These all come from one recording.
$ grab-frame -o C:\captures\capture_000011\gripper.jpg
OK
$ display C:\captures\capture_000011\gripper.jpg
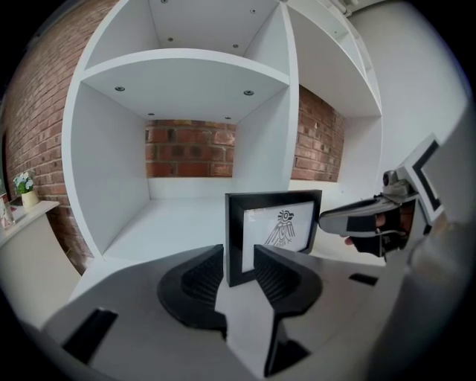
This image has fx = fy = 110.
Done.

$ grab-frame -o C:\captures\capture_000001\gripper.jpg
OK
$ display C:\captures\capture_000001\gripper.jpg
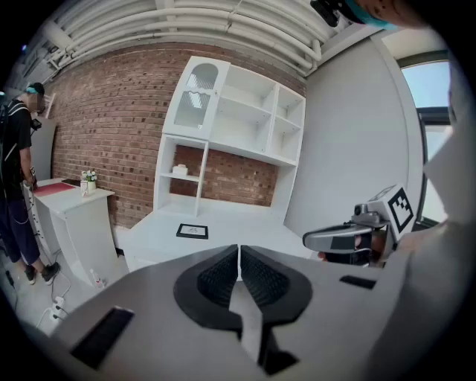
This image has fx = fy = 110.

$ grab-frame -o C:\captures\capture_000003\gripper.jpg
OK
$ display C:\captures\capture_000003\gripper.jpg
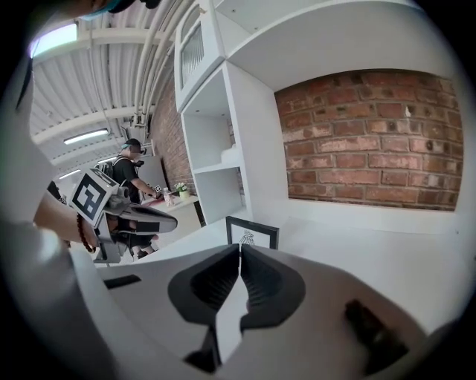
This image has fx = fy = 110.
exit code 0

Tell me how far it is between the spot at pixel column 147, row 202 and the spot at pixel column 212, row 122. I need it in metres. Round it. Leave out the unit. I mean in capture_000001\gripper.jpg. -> 0.92
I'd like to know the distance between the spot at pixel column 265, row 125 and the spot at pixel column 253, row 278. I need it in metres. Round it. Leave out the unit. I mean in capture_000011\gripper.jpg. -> 0.22
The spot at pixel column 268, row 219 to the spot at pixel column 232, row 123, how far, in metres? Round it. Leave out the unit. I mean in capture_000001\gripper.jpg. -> 0.92
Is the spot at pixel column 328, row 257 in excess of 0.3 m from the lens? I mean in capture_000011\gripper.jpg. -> nope
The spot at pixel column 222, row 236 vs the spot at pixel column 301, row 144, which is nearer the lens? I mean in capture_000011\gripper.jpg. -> spot at pixel column 222, row 236
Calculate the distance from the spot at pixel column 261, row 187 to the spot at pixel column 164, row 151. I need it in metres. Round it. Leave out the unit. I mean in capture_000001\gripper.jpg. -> 0.94
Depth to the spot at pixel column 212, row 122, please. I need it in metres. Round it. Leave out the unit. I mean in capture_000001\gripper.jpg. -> 0.63
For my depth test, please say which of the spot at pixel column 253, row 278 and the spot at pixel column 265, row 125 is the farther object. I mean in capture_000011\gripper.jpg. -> spot at pixel column 265, row 125
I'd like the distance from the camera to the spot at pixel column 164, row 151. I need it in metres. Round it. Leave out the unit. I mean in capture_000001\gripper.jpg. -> 0.61
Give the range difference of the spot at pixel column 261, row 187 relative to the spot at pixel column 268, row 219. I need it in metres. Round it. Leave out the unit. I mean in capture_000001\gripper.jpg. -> 0.20
